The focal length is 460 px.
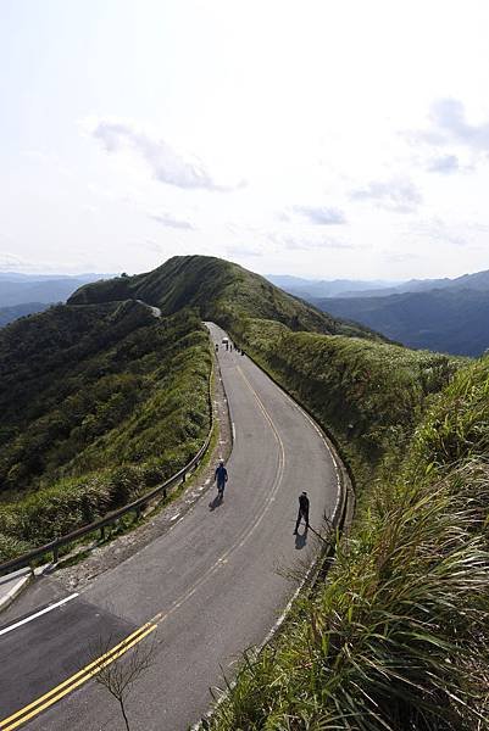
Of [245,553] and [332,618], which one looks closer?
[332,618]

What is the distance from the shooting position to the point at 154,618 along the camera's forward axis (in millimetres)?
12242

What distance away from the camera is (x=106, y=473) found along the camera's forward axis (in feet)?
72.1

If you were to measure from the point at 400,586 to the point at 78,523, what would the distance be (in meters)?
15.4

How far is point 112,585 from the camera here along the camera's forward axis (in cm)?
1362

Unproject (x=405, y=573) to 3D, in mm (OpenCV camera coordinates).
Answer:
(2001, 2585, 5770)

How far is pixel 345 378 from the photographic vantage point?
113ft

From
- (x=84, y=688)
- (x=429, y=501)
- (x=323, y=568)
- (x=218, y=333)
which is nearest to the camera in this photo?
(x=429, y=501)

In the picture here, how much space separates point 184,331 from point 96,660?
57.6 meters

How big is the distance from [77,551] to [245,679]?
10070 millimetres

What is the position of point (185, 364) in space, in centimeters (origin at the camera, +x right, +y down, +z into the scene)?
(-575, -6, 4559)

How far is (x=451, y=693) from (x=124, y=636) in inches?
353

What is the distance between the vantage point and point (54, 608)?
1249 centimetres

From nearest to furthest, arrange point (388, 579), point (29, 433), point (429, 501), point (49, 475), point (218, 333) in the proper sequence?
1. point (388, 579)
2. point (429, 501)
3. point (49, 475)
4. point (29, 433)
5. point (218, 333)

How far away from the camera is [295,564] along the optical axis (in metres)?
15.0

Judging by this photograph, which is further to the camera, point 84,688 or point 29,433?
point 29,433

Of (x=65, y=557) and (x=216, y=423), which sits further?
(x=216, y=423)

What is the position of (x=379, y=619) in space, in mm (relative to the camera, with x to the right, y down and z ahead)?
(1657, 3112, 5680)

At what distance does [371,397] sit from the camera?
2870 cm

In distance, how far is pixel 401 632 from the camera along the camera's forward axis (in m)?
5.22

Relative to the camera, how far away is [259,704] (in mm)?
6941

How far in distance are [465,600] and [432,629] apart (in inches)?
20.9

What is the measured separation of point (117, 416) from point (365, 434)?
75.1ft
